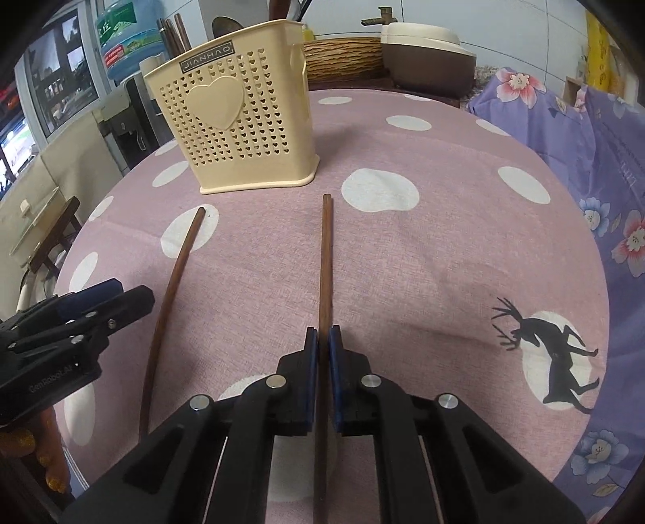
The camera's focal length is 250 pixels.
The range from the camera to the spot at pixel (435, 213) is 18.1 centimetres.
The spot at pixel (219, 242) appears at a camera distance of 19.1 centimetres.
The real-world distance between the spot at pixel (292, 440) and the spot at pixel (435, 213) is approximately 18.6 centimetres.
